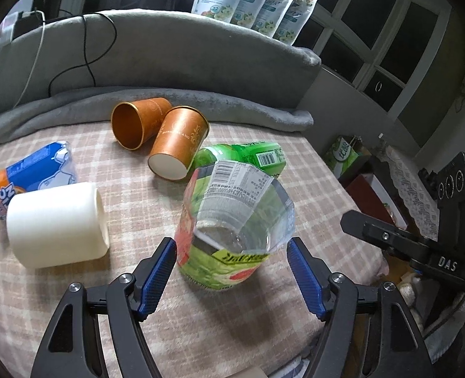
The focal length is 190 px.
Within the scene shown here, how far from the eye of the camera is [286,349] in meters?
0.139

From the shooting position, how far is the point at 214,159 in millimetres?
196

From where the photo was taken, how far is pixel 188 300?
5.97 inches

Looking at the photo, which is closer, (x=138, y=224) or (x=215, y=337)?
(x=215, y=337)

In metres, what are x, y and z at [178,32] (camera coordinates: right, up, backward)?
(-0.089, 0.261, -0.228)

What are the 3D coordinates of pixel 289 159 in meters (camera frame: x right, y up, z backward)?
(0.113, 0.058, -0.360)

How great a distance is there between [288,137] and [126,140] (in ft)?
1.099

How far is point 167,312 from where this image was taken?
0.452 ft

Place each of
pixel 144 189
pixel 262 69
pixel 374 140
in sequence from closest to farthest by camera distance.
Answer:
pixel 144 189
pixel 262 69
pixel 374 140

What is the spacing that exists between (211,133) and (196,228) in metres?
0.252

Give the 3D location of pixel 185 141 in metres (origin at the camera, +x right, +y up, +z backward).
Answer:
(-0.055, 0.055, -0.211)

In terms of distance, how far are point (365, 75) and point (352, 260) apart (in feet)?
6.195

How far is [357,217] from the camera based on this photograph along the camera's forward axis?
114 mm

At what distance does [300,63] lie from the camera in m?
0.346

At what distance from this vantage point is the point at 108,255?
15.0cm

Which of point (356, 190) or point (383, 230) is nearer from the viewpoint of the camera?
point (383, 230)

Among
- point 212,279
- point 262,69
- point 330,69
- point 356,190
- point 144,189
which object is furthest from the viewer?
point 330,69

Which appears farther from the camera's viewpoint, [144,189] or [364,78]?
[364,78]

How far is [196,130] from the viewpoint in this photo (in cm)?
22.9

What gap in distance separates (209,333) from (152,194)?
0.542 feet

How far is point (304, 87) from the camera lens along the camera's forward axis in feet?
1.338

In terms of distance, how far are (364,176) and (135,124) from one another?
80.2 cm

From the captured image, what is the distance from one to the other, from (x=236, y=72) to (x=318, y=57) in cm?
22.4
